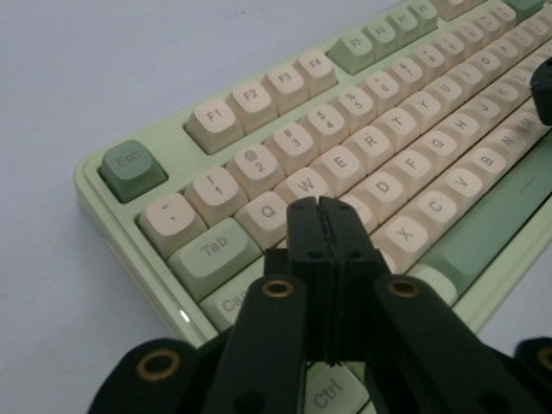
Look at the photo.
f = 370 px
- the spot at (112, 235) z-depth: 130 mm
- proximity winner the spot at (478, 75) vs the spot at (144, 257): the spot at (144, 257)
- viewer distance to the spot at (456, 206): 145 mm
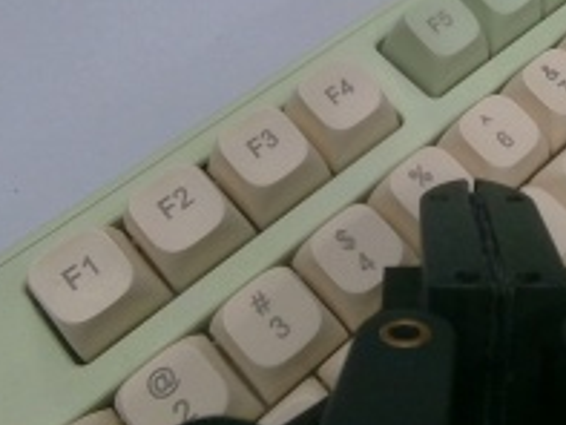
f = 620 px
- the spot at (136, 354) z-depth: 114 mm
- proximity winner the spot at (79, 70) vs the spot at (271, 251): the spot at (271, 251)
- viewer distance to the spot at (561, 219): 111 mm
